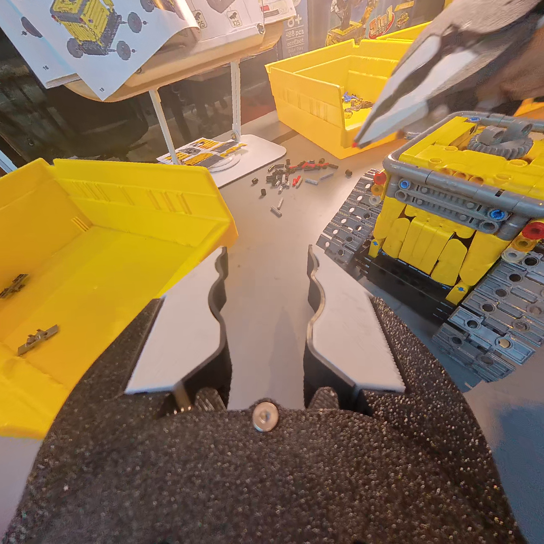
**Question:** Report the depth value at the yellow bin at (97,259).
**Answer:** about 311 mm

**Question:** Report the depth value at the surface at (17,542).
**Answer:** about 40 mm

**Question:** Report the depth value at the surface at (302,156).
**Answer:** about 412 mm

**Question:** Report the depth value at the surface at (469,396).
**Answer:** about 154 mm

